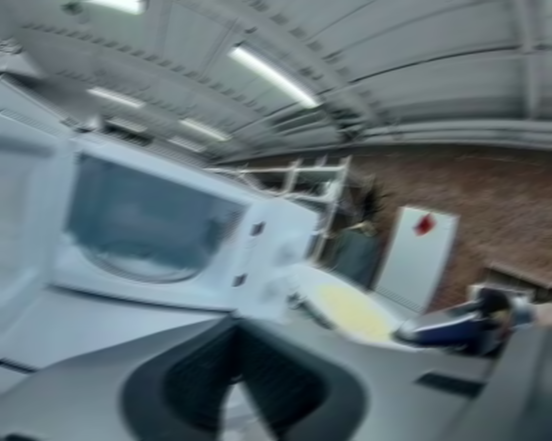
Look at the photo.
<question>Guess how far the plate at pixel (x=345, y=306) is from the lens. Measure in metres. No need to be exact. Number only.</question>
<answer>0.2</answer>
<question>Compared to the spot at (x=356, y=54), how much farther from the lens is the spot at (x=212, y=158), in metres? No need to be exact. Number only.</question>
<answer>2.6</answer>
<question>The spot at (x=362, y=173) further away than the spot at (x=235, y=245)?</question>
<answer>yes</answer>
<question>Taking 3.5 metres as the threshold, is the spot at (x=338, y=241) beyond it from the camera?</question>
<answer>no</answer>
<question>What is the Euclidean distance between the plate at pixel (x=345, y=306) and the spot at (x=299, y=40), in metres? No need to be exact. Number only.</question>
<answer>2.5</answer>
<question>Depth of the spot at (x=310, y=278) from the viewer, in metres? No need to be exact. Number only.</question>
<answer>0.2</answer>
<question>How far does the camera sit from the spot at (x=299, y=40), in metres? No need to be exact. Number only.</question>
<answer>1.7</answer>
